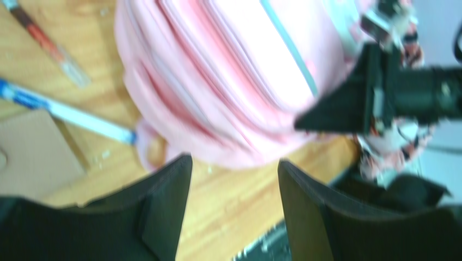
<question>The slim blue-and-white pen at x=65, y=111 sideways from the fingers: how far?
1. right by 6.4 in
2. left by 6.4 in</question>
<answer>2. left by 6.4 in</answer>
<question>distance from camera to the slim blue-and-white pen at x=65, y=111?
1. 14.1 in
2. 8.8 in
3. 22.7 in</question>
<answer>2. 8.8 in</answer>
